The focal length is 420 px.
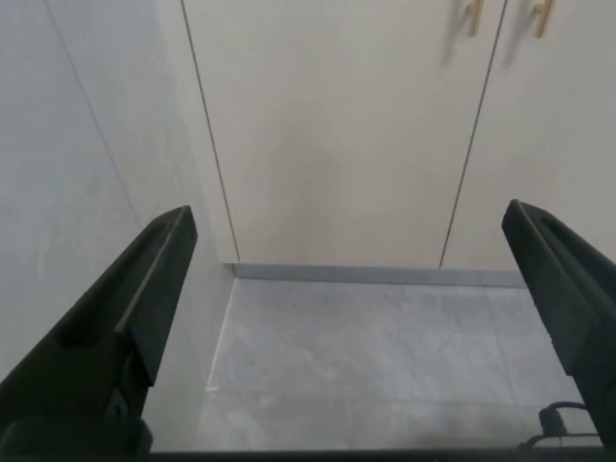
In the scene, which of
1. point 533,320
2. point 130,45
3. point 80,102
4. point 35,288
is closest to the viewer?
point 35,288

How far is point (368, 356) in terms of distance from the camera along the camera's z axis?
2.548ft

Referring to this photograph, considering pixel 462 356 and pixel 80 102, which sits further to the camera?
pixel 462 356

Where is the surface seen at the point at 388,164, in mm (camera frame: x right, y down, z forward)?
(123, -103, 643)

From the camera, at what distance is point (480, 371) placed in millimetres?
751

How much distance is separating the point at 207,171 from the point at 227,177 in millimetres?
33

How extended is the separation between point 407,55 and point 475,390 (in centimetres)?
57.2

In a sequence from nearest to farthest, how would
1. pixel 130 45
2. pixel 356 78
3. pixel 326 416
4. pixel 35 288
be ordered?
pixel 35 288 < pixel 130 45 < pixel 356 78 < pixel 326 416

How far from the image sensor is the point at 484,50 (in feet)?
1.71

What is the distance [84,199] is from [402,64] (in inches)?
16.10

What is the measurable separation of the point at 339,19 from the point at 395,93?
0.12 metres

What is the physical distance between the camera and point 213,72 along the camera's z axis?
1.831ft

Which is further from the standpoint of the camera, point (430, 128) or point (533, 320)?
point (533, 320)

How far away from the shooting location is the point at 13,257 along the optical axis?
31.5 centimetres

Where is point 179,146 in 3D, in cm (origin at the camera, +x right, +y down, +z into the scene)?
(-18.3, -11.9, 59.1)

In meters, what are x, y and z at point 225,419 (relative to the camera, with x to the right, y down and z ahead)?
(-0.141, 0.316, 0.696)

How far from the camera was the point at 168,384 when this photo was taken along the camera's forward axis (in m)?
0.58

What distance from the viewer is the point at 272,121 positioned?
60.3 cm

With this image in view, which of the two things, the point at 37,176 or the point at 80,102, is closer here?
the point at 37,176

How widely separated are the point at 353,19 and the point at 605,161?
442mm

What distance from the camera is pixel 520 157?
0.62 meters

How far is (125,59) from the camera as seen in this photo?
1.487ft

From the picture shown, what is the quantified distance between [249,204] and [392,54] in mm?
328
